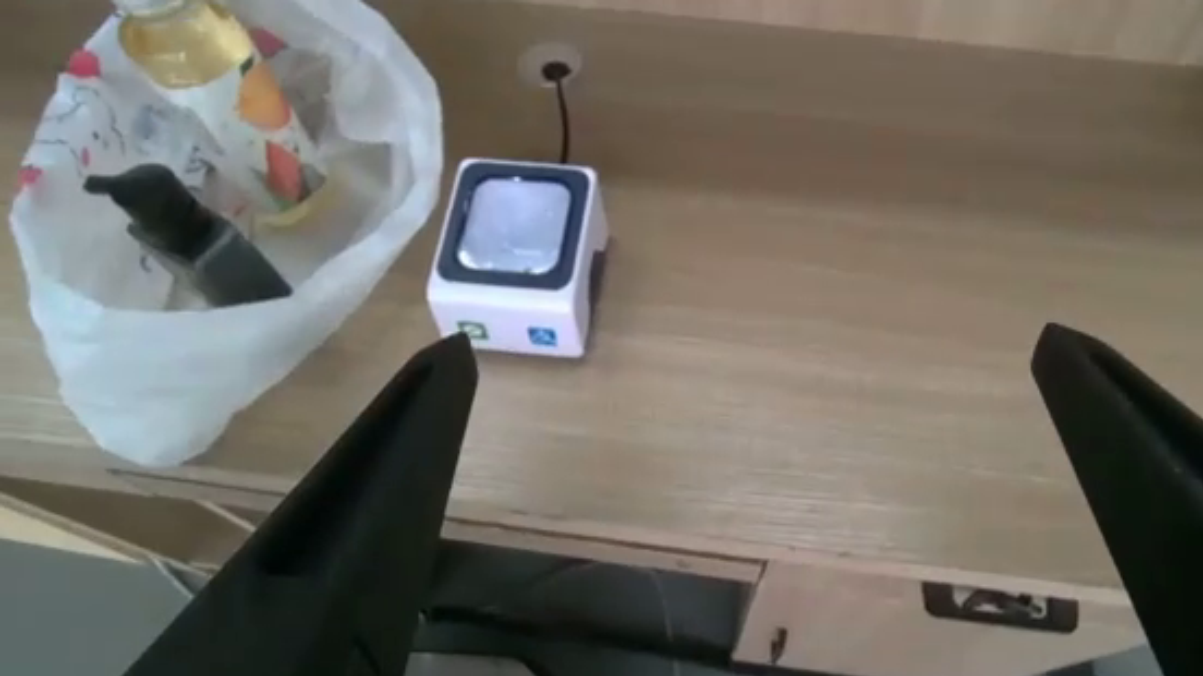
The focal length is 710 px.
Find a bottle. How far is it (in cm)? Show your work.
Location: (214, 262)
Opposite edges: (164, 262), (210, 212)
Size in pixels = sqrt((210 - 164)**2 + (262 - 212)**2) = 68 px
Physical size ~ 4.0 cm
Depth = focal length * physical size / size in pixels = 710 * 4.0 / 68 = 41.8 cm
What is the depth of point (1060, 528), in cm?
42.4
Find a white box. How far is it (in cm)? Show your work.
Location: (526, 232)
Opposite edges: (509, 350), (526, 163)
Size in pixels = sqrt((526 - 509)**2 + (350 - 163)**2) = 188 px
Physical size ~ 11.9 cm
Depth = focal length * physical size / size in pixels = 710 * 11.9 / 188 = 44.9 cm
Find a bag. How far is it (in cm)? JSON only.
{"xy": [162, 367], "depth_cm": 39.4}
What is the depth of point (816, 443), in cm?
43.9
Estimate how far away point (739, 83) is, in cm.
59.1
